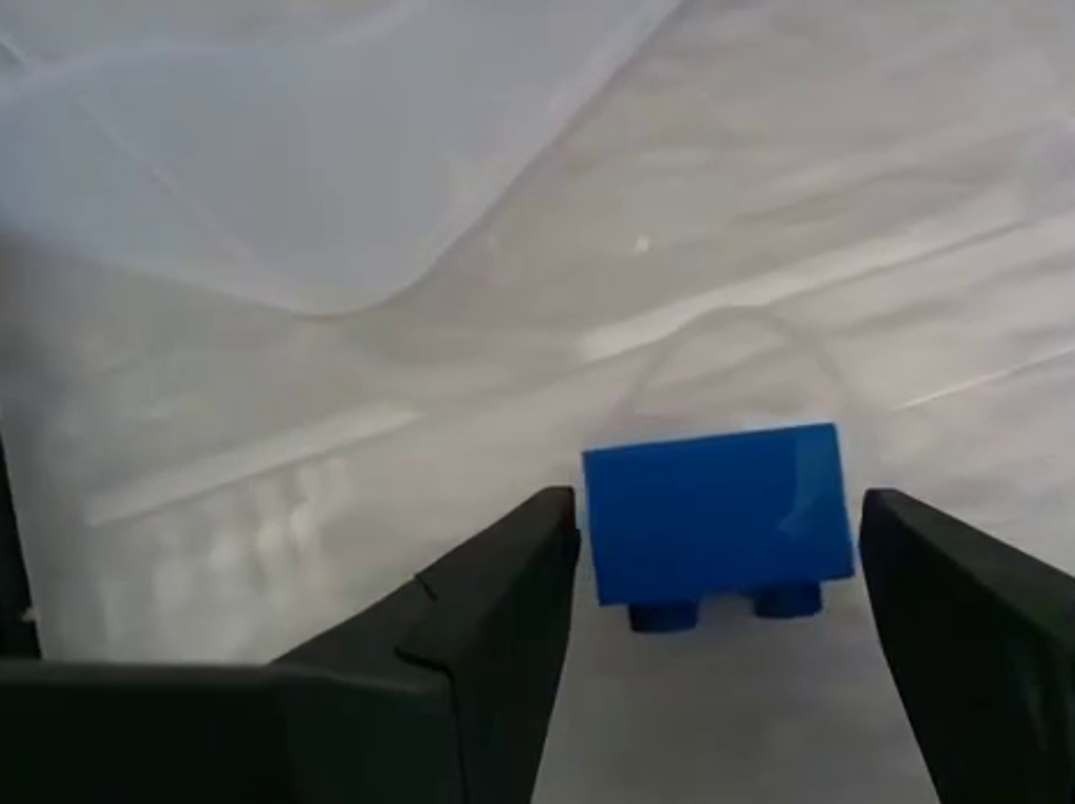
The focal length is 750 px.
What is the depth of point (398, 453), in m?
0.120
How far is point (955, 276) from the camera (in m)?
0.123
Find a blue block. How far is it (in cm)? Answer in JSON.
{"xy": [717, 530], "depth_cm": 10.2}
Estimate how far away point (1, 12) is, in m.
0.131
